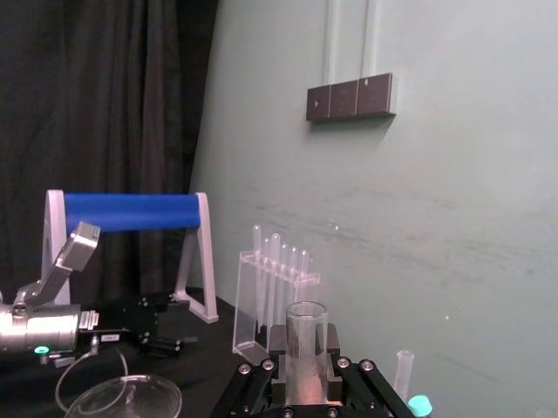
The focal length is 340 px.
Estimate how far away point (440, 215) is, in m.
0.72
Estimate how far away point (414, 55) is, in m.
0.75
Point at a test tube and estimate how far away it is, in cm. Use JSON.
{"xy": [312, 374], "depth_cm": 14.2}
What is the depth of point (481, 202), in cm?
65.8
